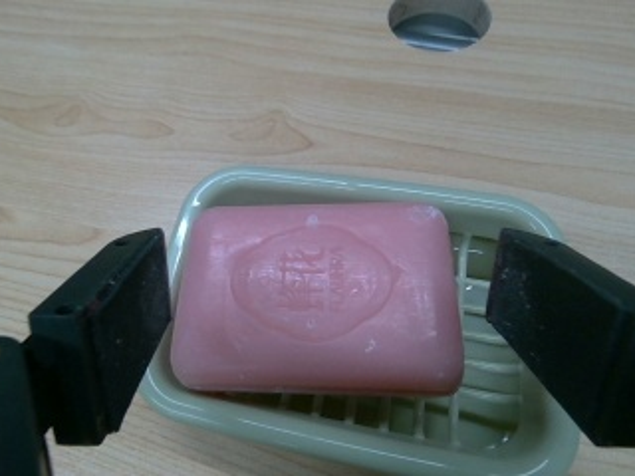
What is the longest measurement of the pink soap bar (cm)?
Approximately 7.6 cm
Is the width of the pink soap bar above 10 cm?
No
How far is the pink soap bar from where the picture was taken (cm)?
Approximately 11.3 cm
